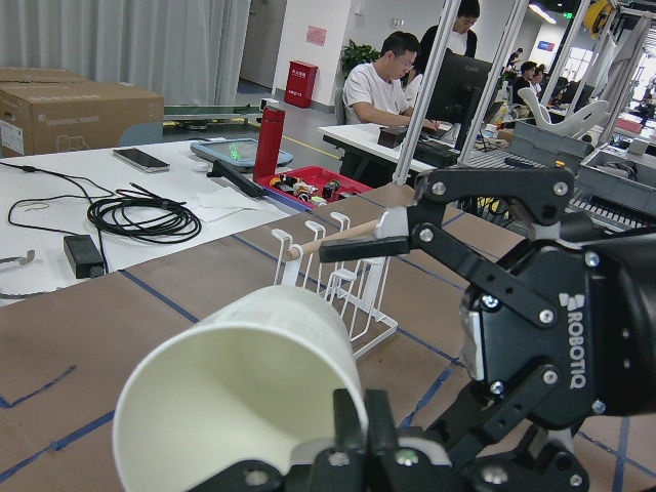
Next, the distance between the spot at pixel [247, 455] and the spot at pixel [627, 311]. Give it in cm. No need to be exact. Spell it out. Sixteen centimetres.
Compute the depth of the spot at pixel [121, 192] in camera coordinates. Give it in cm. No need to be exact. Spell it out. One hundred thirteen centimetres.
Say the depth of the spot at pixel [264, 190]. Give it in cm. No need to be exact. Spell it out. One hundred thirty centimetres.
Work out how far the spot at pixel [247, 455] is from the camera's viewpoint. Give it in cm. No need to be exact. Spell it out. Nineteen centimetres.
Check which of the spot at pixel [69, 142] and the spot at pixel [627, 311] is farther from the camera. The spot at pixel [69, 142].
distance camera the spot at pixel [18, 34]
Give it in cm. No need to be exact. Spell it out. Three hundred two centimetres.
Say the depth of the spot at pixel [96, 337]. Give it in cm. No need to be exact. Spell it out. Fifty-nine centimetres.
